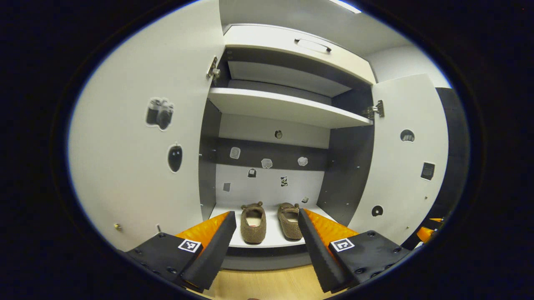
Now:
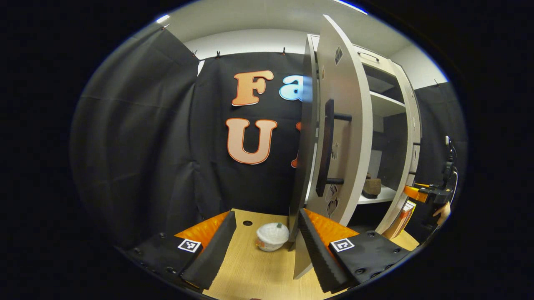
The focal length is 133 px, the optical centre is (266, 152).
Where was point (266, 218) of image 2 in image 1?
hidden
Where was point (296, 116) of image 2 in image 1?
hidden
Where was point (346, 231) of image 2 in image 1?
on the gripper
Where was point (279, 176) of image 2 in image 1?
hidden
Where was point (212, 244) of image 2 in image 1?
on the gripper
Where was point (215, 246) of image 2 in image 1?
on the gripper
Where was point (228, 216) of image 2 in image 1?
on the gripper
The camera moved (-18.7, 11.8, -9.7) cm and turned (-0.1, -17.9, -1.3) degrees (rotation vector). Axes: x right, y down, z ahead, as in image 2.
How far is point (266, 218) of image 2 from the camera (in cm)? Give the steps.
In image 1: hidden, so can't triangulate
Depth ≈ 68.8 cm
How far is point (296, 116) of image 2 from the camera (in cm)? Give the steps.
In image 1: hidden, so can't triangulate
Depth ≈ 77.6 cm
